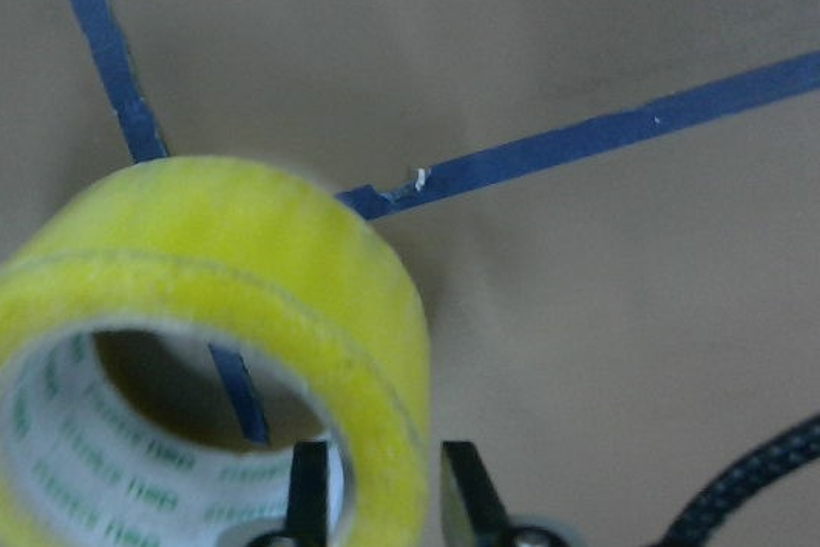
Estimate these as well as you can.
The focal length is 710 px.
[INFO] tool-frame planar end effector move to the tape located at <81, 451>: 7.4 cm to the left / 0.1 cm up
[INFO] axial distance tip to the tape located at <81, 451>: 2.0 cm
